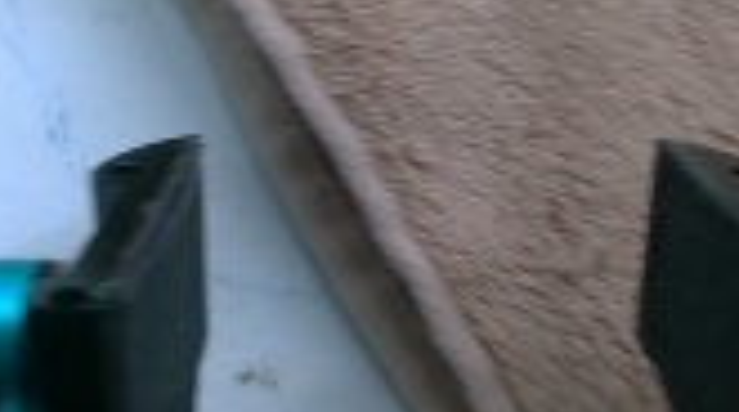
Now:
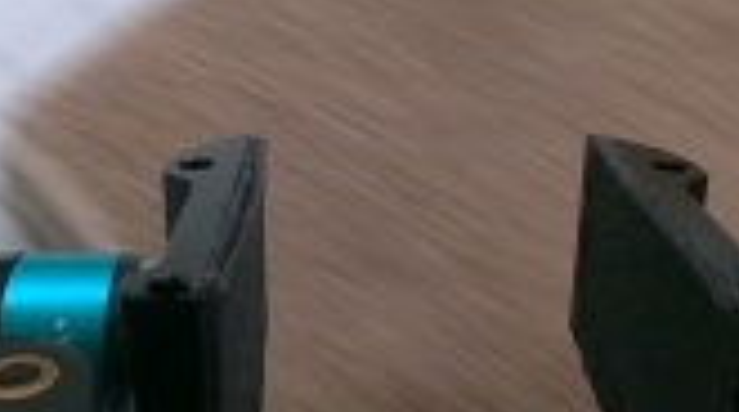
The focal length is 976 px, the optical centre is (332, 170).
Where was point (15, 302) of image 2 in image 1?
on the gripper
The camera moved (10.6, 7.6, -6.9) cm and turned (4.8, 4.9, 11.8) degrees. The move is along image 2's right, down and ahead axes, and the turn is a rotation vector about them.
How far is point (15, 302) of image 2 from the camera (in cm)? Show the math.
Match in image 1: it moves with the camera, so can't triangulate
Depth ≈ 8.0 cm
